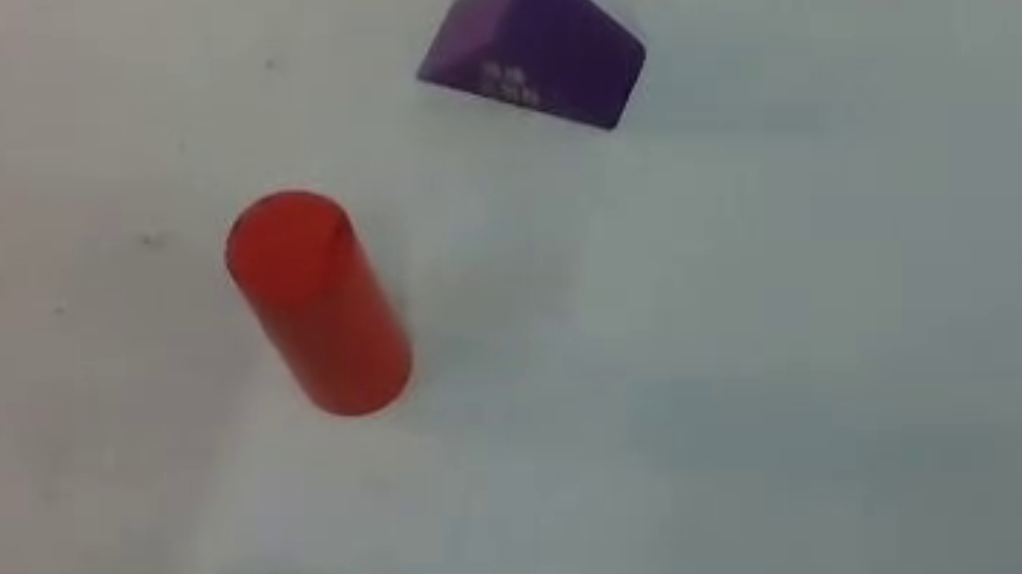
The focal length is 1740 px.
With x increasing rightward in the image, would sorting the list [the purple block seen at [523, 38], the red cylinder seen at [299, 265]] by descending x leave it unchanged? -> yes
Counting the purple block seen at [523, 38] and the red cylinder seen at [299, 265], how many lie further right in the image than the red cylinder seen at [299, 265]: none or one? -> one
